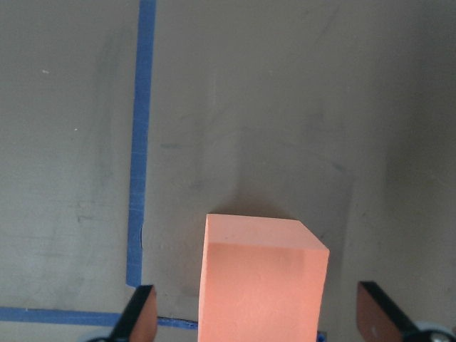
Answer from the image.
**my fingertips and the orange block near (263, 272), less than 2.2 centimeters apart?**
Yes.

